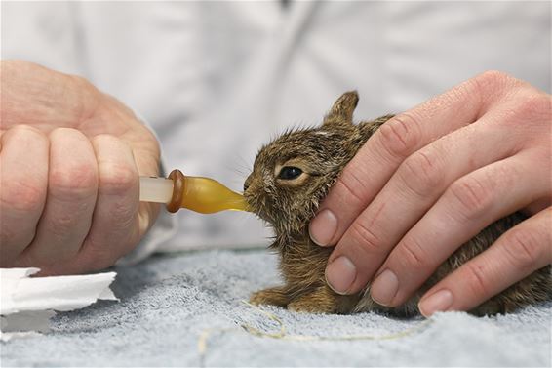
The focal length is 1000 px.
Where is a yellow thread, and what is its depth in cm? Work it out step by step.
Location: (295, 338)
Edges: (199, 336), (431, 322)
Size in the image = √((431 − 199)² + (336 − 322)²) = 232 px
Real size ≈ 7.3 cm
Distance from the camera = focal length × real size / size in the image = 1000 × 7.3 / 232 = 31.5 cm
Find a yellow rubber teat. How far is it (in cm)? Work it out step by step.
Location: (203, 194)
Edges: (174, 187), (246, 204)
Size in the image = √((246 − 174)² + (204 − 187)²) = 74 px
Real size ≈ 3.0 cm
Distance from the camera = focal length × real size / size in the image = 1000 × 3.0 / 74 = 40.5 cm
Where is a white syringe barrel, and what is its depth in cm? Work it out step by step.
Location: (155, 189)
Edges: (139, 187), (172, 191)
Size in the image = √((172 − 139)² + (191 − 187)²) = 33 px
Real size ≈ 1.3 cm
Distance from the camera = focal length × real size / size in the image = 1000 × 1.3 / 33 = 39.4 cm
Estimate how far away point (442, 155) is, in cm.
37.9
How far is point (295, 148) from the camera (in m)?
0.414
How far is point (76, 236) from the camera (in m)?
0.396
